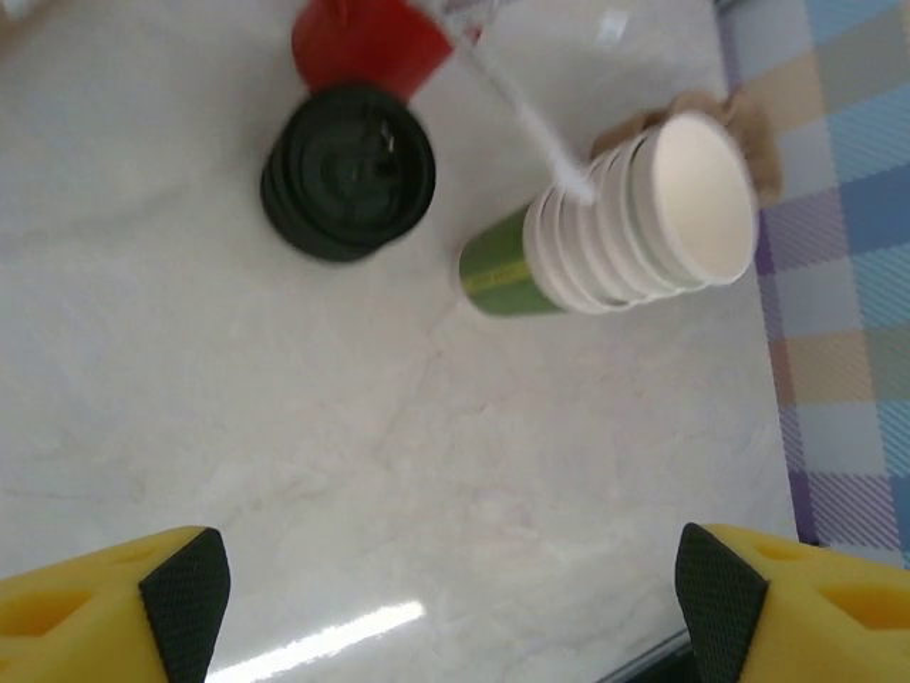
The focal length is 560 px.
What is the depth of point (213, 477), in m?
0.314
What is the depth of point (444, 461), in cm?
40.0
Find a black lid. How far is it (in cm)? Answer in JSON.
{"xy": [349, 177], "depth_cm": 32.2}
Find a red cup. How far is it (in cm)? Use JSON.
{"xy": [380, 43], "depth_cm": 31.8}
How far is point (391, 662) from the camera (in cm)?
35.9
